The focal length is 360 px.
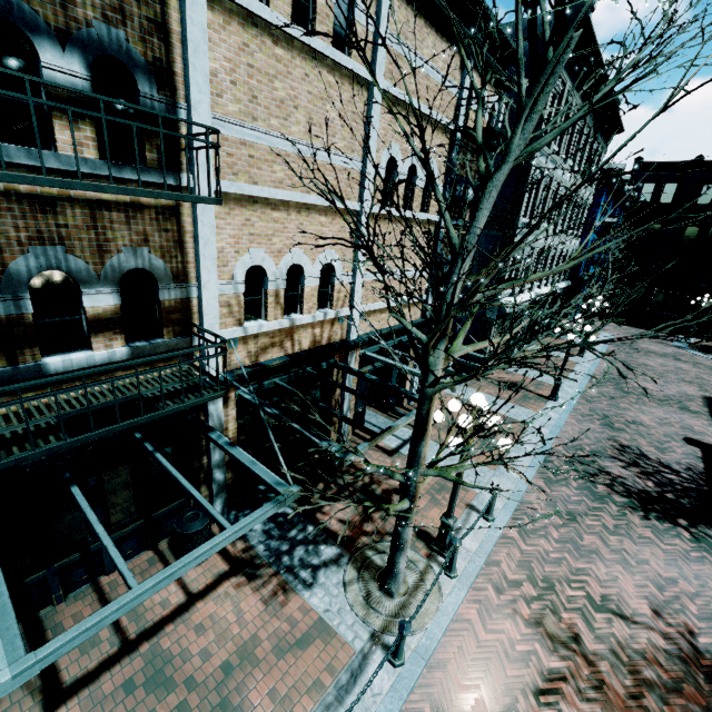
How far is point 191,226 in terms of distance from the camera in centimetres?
560

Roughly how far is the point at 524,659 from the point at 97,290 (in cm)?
871

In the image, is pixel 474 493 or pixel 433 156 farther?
pixel 433 156

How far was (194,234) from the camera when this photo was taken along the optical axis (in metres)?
5.64

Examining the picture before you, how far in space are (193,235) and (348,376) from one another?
5.43 m

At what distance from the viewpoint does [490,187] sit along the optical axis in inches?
168

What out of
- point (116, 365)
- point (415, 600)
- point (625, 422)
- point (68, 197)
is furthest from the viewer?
point (625, 422)

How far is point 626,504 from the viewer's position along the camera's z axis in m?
9.70

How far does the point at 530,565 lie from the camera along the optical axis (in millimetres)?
7590

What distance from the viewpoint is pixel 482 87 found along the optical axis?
4.44m

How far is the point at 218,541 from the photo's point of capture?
395 cm

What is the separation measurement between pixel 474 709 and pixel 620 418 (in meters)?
13.2

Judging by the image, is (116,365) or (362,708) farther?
(362,708)

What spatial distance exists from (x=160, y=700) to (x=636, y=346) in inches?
1236

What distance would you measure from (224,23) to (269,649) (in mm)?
9380

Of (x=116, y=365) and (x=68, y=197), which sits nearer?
(x=116, y=365)

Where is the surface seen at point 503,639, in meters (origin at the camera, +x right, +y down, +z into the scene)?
(2.55, 4.89, 6.15)

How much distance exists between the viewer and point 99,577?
6336mm

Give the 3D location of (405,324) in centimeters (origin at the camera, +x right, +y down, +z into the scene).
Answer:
(59, -38, 425)

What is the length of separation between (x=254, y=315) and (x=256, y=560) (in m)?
4.83

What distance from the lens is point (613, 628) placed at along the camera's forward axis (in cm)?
652

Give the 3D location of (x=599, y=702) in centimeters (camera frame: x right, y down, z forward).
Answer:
(371, 529, 543)

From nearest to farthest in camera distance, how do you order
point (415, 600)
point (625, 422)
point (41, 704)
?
point (41, 704) → point (415, 600) → point (625, 422)
